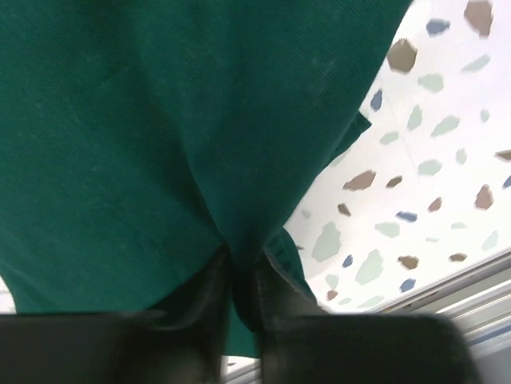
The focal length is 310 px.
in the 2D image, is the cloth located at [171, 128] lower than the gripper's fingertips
No.
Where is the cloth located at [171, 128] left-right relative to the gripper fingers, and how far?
0.039 meters left.
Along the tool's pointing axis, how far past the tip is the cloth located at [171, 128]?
0.056 meters.
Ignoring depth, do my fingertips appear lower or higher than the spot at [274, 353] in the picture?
Higher.
